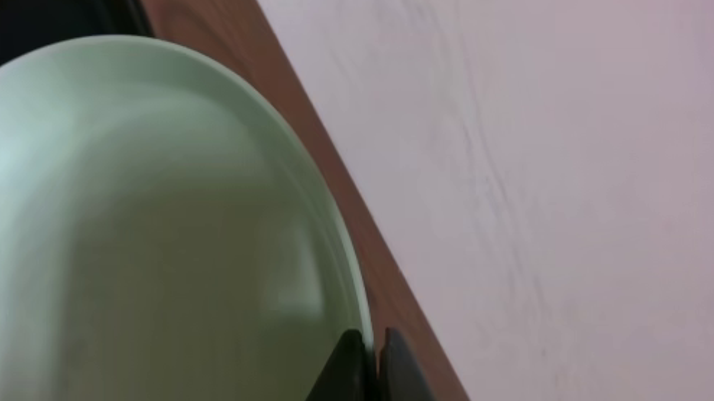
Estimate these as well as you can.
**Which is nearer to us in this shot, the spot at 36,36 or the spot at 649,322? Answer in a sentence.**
The spot at 36,36 is nearer.

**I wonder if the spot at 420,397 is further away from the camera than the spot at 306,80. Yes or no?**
No

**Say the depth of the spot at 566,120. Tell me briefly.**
Looks like 39.6 centimetres.

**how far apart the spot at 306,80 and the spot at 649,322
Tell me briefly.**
Approximately 43.4 centimetres.

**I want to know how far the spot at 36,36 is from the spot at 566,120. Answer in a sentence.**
They're about 38.8 centimetres apart.

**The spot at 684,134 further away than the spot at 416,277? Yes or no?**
No

